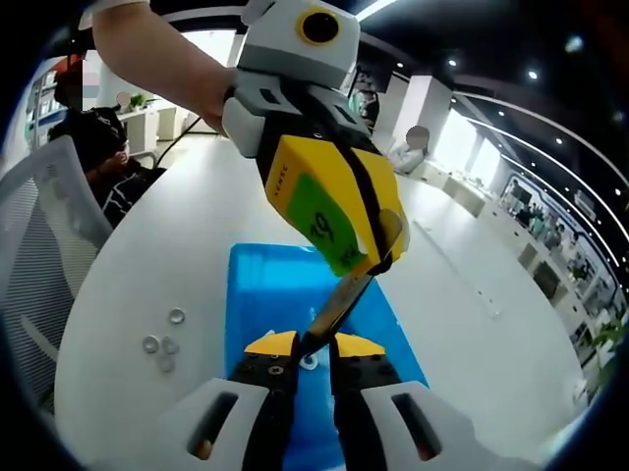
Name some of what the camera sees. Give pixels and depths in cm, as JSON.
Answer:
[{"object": "table washers", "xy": [170, 345], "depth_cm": 11.7}, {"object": "metal tweezers", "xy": [338, 299], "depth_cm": 8.0}, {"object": "container", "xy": [269, 286], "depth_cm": 18.4}]

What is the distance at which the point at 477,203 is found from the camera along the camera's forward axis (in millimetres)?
2030

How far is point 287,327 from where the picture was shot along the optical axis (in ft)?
0.54

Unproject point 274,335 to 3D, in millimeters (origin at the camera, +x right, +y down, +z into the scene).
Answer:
(-21, 49, 99)

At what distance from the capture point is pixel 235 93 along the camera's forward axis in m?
0.07

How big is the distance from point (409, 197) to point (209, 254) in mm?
597

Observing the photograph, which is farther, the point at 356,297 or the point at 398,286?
the point at 398,286

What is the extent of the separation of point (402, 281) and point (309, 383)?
18.9 cm

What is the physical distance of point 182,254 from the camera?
0.641 ft

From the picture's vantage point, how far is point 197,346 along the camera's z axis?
12.6 cm

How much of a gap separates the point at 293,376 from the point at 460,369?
8.22 inches

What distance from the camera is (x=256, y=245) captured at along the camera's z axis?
0.16 metres

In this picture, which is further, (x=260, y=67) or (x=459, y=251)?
(x=459, y=251)

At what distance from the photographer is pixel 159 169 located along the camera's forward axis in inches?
28.71

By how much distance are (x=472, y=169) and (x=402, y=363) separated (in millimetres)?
5838

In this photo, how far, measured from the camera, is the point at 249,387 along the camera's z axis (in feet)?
0.19

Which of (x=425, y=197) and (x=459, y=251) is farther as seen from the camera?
(x=425, y=197)

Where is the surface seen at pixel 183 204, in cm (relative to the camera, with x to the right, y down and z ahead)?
(-20.2, -5.6, 26.8)
